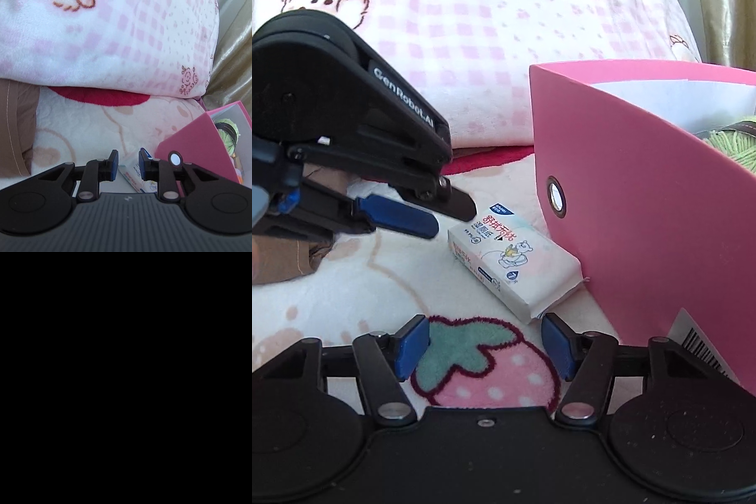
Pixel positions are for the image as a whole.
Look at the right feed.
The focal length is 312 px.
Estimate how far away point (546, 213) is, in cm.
20.2
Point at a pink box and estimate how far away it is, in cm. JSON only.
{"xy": [676, 228], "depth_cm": 8.5}
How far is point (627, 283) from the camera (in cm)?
12.6
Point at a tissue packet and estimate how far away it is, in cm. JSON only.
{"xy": [515, 263], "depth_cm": 16.1}
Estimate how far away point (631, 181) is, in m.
0.10
